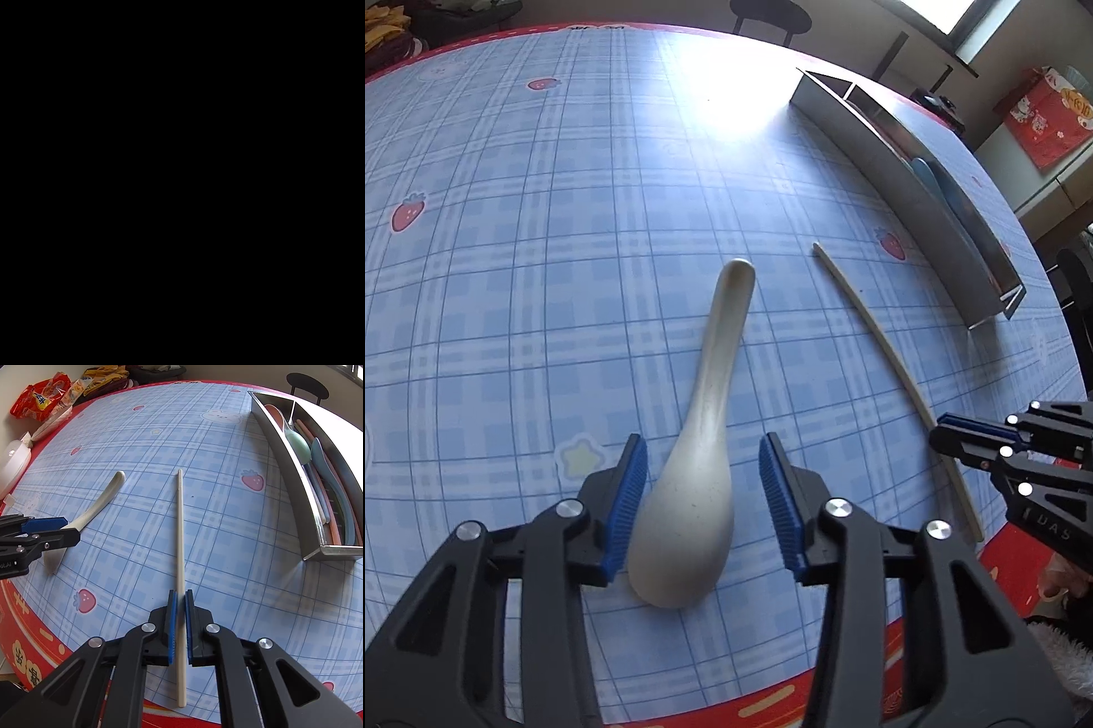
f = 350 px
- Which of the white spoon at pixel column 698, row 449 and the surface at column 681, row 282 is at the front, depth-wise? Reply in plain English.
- The closer one is the white spoon at pixel column 698, row 449.
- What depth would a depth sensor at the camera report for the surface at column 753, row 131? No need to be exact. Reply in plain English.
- It's about 23 centimetres away.
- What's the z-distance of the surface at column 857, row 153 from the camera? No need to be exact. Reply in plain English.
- Approximately 25 centimetres.
